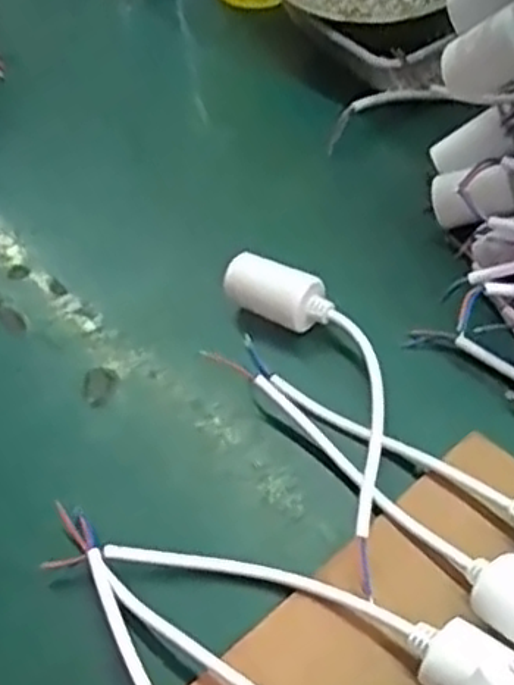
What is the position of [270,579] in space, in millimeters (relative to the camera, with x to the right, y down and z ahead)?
(6, 97, 354)

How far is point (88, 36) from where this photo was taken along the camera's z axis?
2.221 ft

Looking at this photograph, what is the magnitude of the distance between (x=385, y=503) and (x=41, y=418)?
180mm

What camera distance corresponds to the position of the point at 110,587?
1.179 feet

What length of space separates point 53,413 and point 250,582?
0.142 meters

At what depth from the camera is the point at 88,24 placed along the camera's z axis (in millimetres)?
685

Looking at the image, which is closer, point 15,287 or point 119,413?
point 119,413

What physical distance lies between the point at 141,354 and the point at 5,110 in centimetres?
26.7

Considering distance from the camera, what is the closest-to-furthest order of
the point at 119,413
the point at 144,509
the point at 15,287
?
the point at 144,509, the point at 119,413, the point at 15,287

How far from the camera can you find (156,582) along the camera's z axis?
36.9 centimetres

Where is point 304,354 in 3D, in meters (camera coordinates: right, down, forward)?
(0.024, 0.008, 0.448)

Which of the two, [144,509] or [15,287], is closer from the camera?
[144,509]

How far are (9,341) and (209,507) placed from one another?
156 millimetres

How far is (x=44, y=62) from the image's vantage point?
677 millimetres

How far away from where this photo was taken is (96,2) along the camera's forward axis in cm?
69.4

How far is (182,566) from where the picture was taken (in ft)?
1.199

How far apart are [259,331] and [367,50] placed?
18.8 centimetres

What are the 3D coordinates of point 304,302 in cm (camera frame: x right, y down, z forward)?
(2.4, -1.8, 43.3)

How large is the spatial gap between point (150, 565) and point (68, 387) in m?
0.118

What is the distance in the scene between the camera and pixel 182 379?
0.444 meters

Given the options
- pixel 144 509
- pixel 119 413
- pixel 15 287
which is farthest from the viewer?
pixel 15 287

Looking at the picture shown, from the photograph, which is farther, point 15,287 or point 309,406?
point 15,287

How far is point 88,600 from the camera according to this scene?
364 mm
